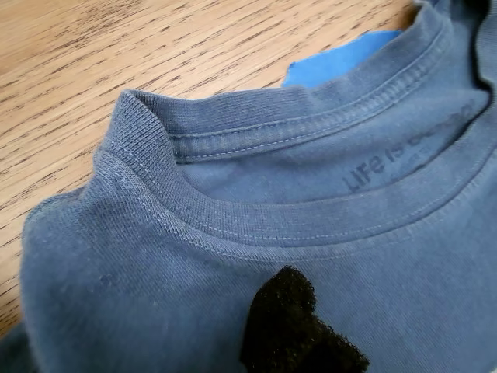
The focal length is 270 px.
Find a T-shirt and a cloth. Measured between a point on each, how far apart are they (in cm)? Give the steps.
T-shirt: at (356, 180), depth ~ 10.3 cm
Cloth: at (311, 71), depth ~ 11.4 cm
Gap in the image plane ~ 4.8 cm
Depth gap = 11.4 - 10.3 = 1.1 cm
Straight-line distance = sqrt(gap in the image plane**2 + depth gap**2) = sqrt(4.8**2 + 1.1**2) = 4.9 cm
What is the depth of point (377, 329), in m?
0.09
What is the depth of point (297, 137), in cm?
10.0
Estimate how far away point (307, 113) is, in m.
0.10
